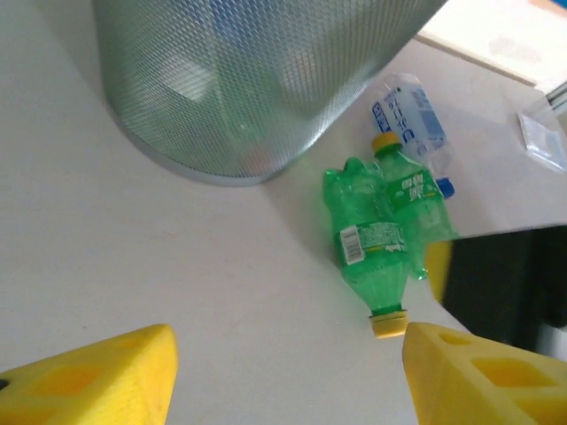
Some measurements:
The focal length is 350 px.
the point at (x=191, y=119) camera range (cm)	24
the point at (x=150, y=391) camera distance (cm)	8
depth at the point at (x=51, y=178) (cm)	26
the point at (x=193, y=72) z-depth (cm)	20
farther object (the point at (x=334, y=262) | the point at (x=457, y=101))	point at (x=457, y=101)
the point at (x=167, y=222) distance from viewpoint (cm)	28
